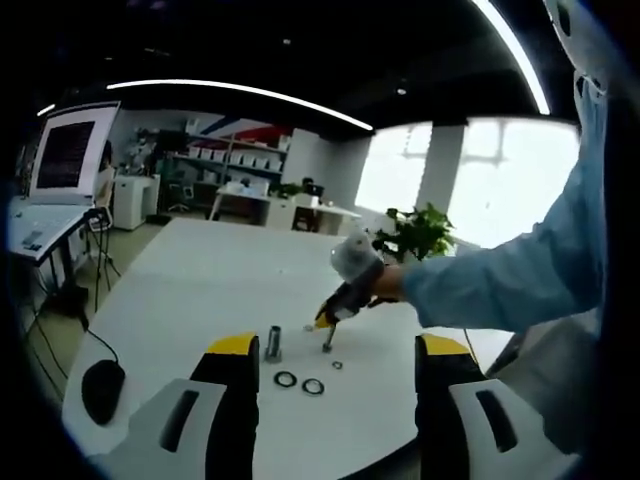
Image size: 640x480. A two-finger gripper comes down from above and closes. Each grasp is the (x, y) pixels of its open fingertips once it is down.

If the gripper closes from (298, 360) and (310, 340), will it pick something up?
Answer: No

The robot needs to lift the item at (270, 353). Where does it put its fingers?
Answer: [[256, 336], [291, 348]]

